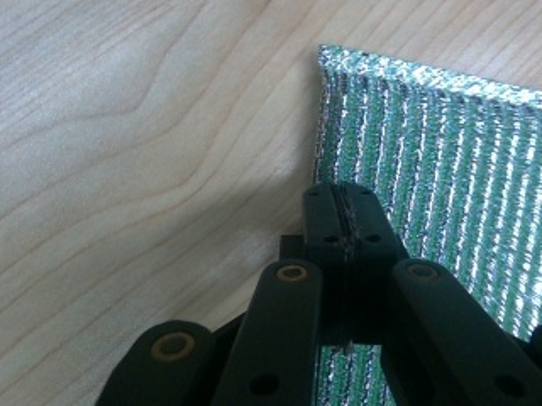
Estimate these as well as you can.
Which one is farther, camera-wise: pixel <539, 290> or pixel <471, 313>?
Pixel <539, 290>.
Can you tell how far pixel <214, 32> is from the camera? Roughly is fine.
4 inches.
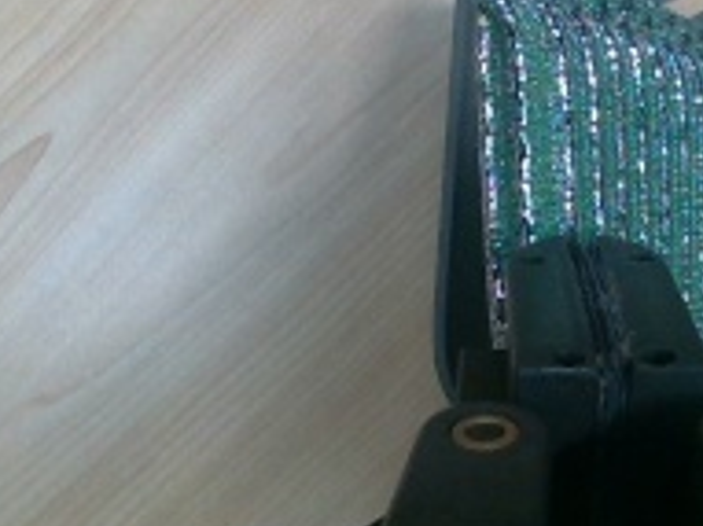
Which one is farther, camera-wise: pixel <362, 292> or pixel <653, 524>?
Pixel <362, 292>.
Can you tell how far pixel <601, 410> is from the camera? Roughly is fine.
3 inches.
